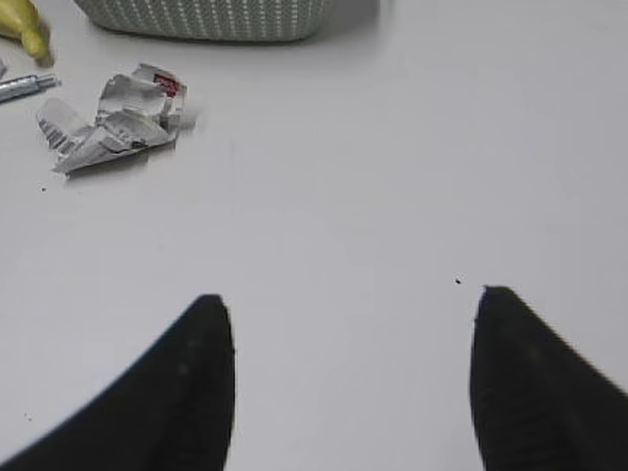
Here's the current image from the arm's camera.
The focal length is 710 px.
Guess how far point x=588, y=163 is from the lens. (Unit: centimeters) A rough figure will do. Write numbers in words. Forty-three centimetres
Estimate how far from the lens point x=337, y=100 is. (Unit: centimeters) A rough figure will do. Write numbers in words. Forty-seven centimetres
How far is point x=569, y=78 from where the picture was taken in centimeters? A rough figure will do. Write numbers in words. Forty-seven centimetres
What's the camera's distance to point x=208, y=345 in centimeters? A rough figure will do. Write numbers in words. Ten centimetres
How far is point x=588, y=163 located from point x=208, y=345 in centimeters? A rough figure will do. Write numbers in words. Thirty-eight centimetres
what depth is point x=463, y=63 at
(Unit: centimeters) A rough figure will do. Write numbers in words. Forty-eight centimetres
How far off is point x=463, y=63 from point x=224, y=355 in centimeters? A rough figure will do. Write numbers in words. Forty-one centimetres
